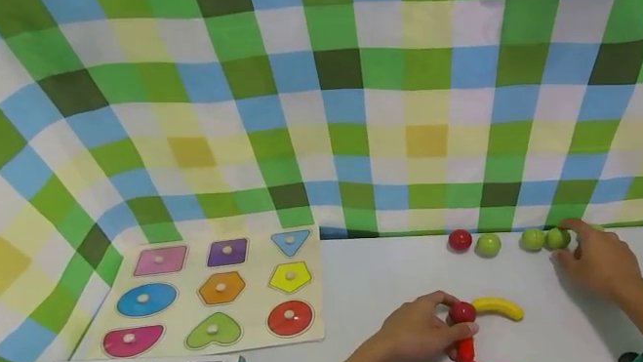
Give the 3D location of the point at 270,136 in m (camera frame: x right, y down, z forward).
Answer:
(-0.064, -0.063, 0.617)

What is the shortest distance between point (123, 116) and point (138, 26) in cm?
13.8

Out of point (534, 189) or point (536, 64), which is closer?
point (536, 64)

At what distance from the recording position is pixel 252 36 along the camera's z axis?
52.5cm

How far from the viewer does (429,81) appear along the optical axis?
0.52 meters

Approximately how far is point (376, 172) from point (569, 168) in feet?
0.85

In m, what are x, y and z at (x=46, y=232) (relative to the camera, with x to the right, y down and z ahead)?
(-0.323, 0.070, 0.600)

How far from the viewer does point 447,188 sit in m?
0.63

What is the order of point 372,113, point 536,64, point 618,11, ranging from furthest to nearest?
1. point 372,113
2. point 536,64
3. point 618,11

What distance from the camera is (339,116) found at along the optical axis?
0.59m

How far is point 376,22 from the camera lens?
0.49 meters

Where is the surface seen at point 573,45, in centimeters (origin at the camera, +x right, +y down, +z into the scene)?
(26.2, -15.8, 45.6)

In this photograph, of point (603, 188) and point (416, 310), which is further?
point (603, 188)

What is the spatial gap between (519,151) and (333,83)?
0.26m

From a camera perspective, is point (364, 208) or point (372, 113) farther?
point (364, 208)

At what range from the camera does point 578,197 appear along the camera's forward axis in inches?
23.90

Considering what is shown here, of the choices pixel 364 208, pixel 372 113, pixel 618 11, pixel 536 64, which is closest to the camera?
pixel 618 11

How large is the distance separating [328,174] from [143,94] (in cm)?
24.7

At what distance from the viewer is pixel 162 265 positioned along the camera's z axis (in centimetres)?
71.9

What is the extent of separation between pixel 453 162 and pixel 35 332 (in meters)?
0.56

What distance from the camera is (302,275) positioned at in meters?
0.65

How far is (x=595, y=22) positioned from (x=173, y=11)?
0.42m

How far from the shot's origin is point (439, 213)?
666 mm
